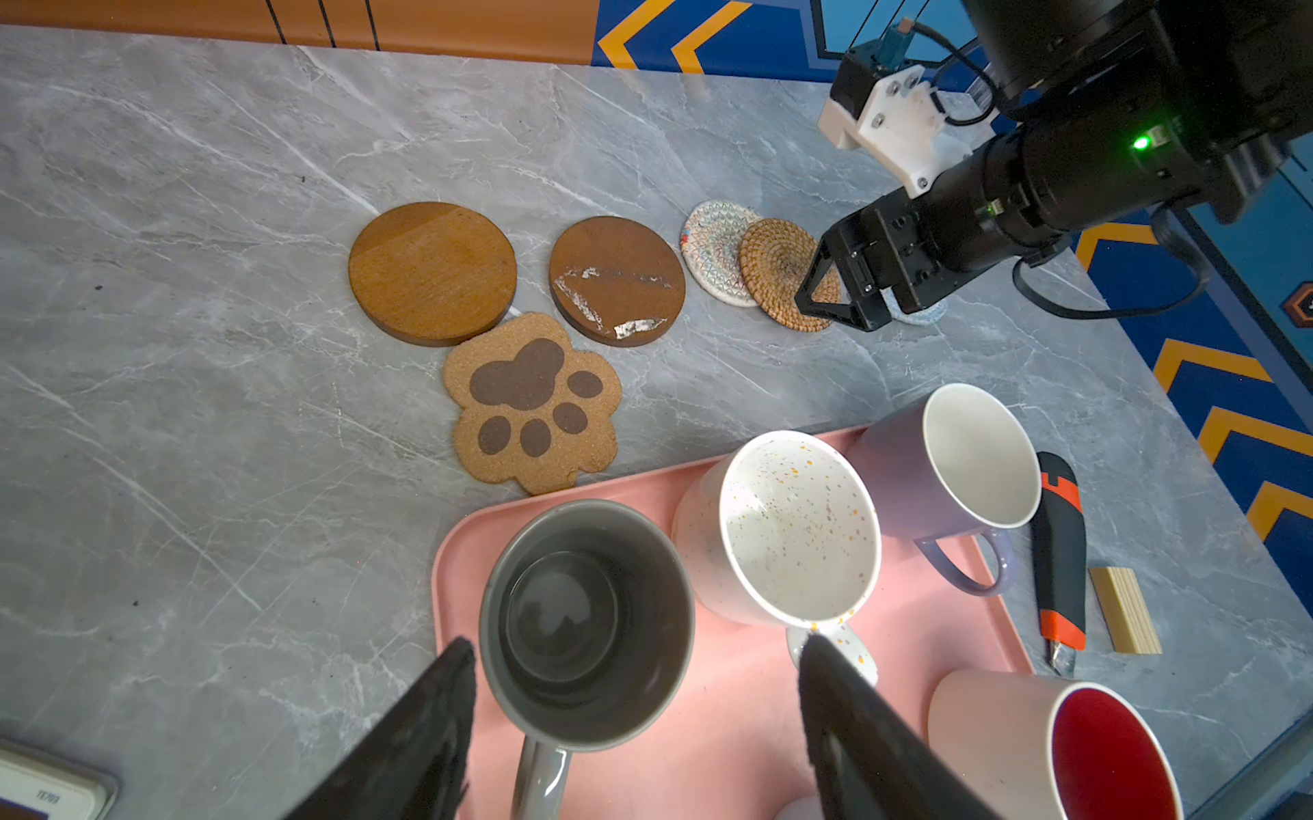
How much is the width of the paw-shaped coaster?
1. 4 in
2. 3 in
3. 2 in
1
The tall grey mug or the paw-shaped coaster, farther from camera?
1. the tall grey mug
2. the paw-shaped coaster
2
